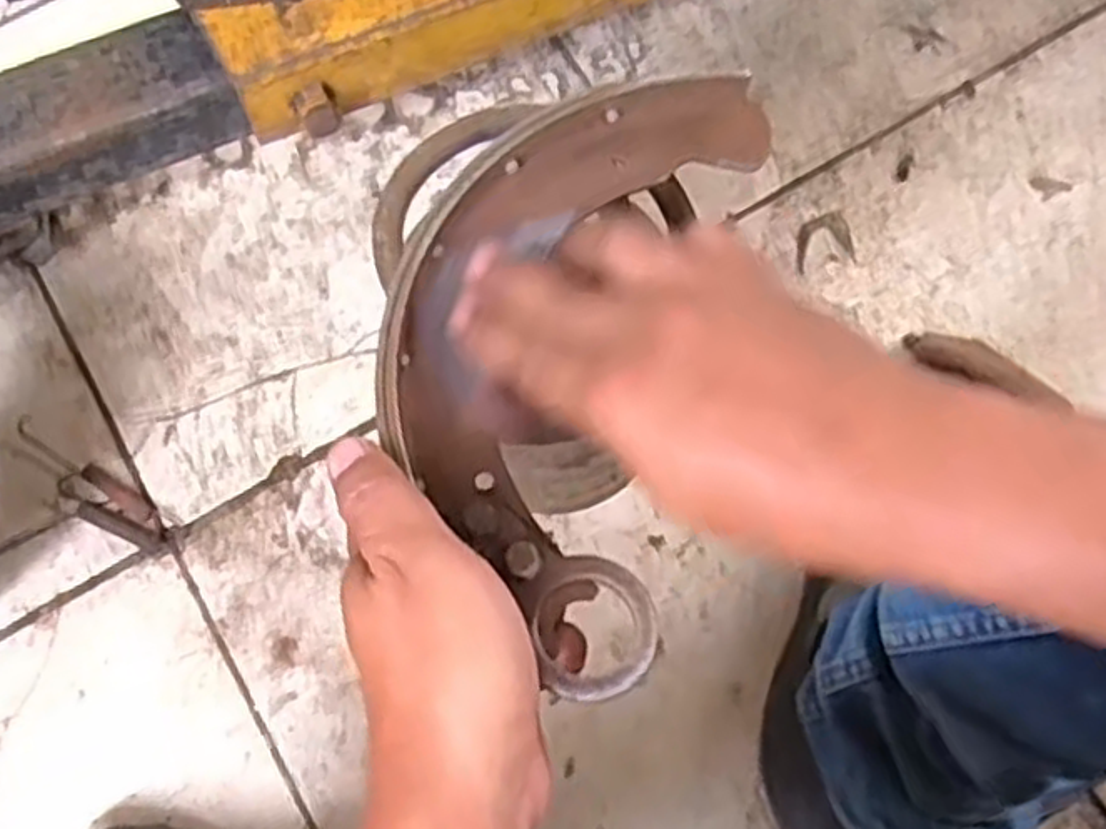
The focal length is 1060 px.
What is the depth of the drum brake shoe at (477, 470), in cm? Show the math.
Opposite edges: (686, 75), (547, 692)
Physical span across the view ≈ 21.8 cm
Apparent span = √((686 − 547)² + (692 − 75)²) = 632 px
Distance = focal length × physical span / apparent span = 1060 × 21.8 / 632 = 36.6 cm
